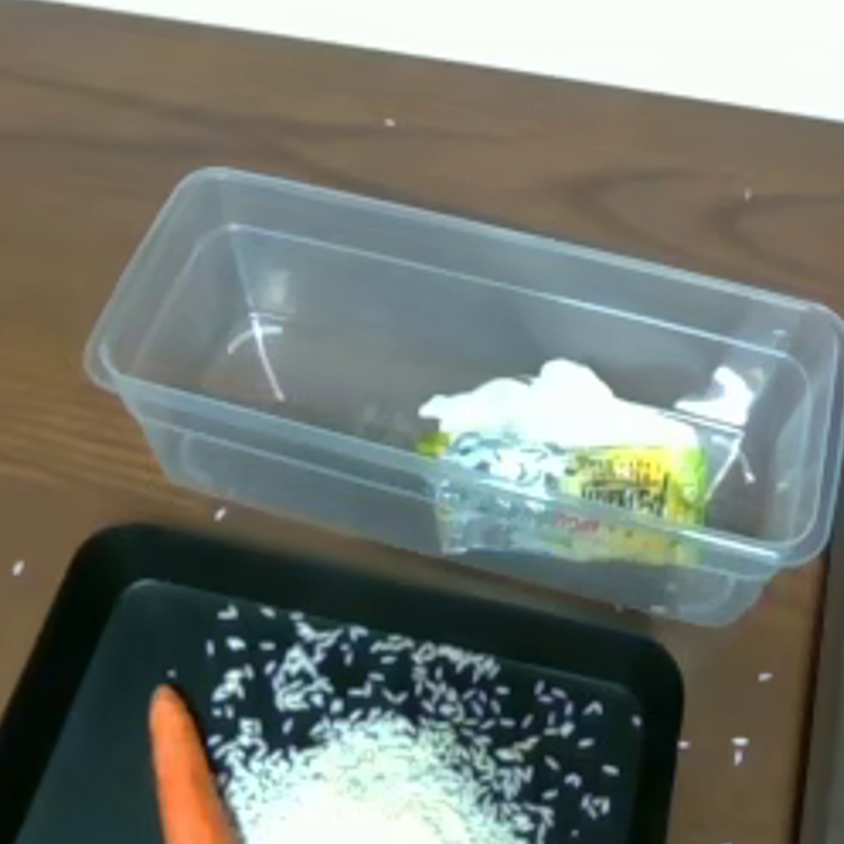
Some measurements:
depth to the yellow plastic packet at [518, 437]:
53 cm
